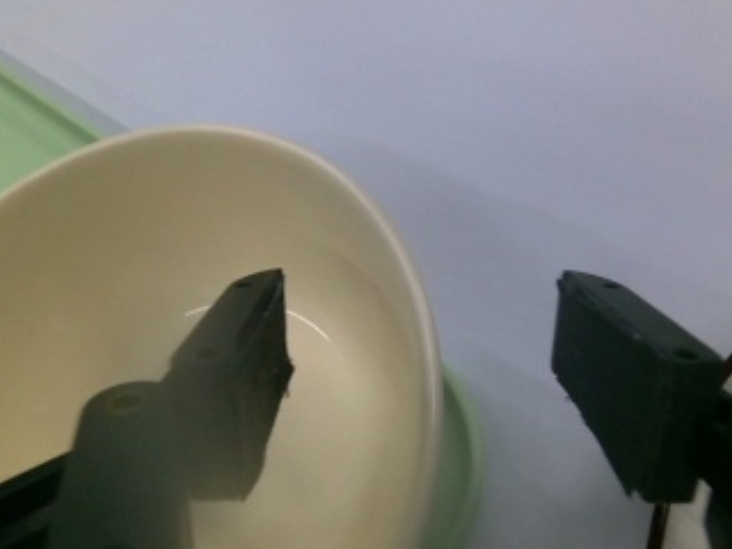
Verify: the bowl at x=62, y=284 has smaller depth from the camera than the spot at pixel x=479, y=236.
yes
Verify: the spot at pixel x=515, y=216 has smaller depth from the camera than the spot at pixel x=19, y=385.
no
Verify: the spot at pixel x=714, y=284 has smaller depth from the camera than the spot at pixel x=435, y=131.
yes
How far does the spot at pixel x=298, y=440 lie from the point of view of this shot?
14 cm
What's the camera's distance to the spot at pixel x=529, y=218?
16 cm
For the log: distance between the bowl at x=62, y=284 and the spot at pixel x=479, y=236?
12 cm
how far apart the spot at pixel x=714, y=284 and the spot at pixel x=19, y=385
19 cm
